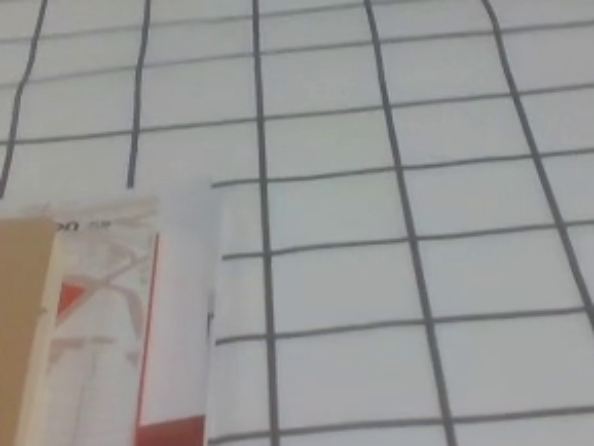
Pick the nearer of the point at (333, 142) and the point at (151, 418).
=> The point at (151, 418).
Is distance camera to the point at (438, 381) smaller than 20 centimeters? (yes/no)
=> No.
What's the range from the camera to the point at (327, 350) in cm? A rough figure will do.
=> 37 centimeters.
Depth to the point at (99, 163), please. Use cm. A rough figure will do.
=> 45 centimeters.
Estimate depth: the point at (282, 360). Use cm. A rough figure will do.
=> 36 centimeters.
